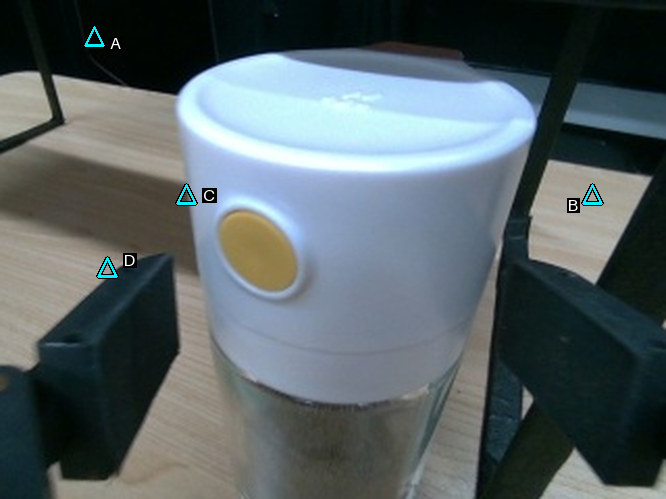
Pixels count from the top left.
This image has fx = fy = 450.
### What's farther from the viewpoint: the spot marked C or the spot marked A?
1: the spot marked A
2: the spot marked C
1: the spot marked A

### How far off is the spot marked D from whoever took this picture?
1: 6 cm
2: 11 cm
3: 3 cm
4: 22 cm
4: 22 cm

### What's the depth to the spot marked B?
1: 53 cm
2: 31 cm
2: 31 cm

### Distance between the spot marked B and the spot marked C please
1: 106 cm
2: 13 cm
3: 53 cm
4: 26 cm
4: 26 cm

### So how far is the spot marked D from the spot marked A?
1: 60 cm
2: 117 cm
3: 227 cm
2: 117 cm

